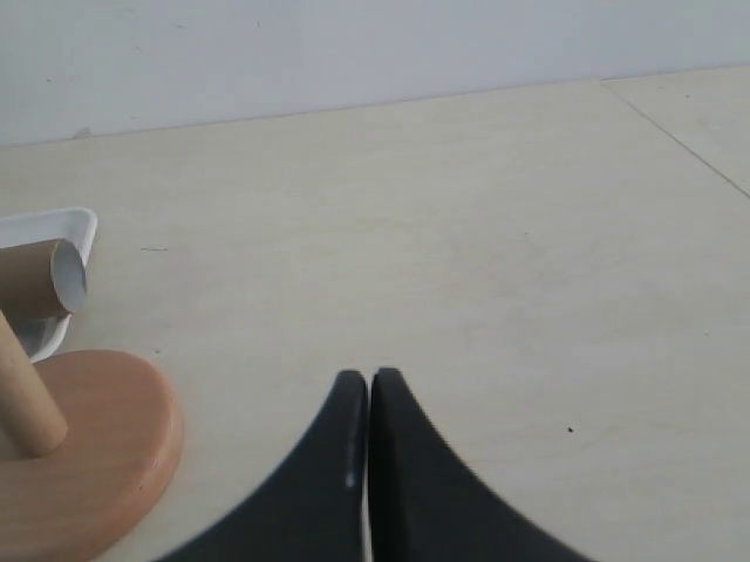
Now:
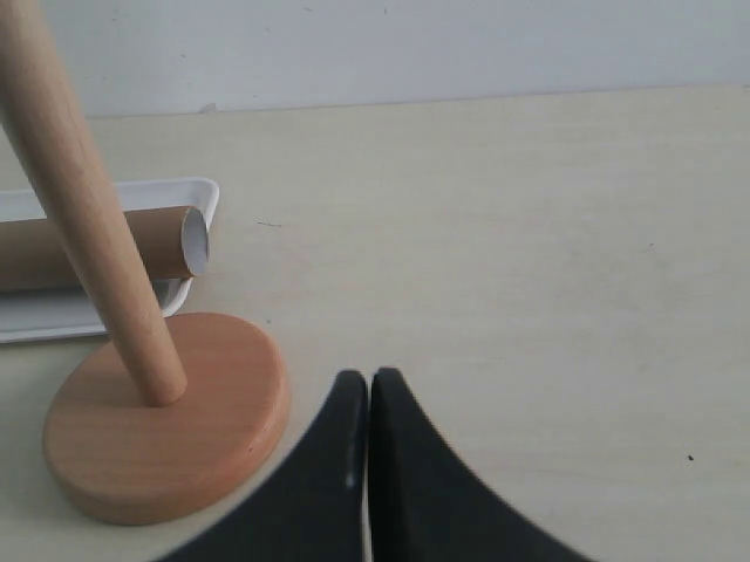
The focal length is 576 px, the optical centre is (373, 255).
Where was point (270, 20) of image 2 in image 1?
[139, 39]
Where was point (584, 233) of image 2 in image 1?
[467, 229]
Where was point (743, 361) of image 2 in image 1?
[613, 333]
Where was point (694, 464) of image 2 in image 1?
[575, 435]
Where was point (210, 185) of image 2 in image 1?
[87, 214]
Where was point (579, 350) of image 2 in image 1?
[468, 342]
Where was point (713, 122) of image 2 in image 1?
[576, 116]
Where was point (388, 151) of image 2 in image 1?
[276, 165]
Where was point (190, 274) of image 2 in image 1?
[66, 311]
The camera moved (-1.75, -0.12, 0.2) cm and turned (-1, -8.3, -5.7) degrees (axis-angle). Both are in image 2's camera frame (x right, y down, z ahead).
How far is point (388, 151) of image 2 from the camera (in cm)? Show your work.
In image 1: (276, 165)
Lens distortion: small
Corrected for the turn = (276, 165) rotated by (1, 8.3, 5.7) degrees = (370, 151)
Disparity in x = 370 - 388 = -18 px
Pixels from centre = 370 - 373 = -3 px
Depth = (focal length · move right - pixels from centre · move ahead) / disparity = (576 · (-1.75) - (-3) · 0.2) / (-18) = (-1008 - (-0.6)) / (-18) = -1007.4 / (-18) = 56.0 cm
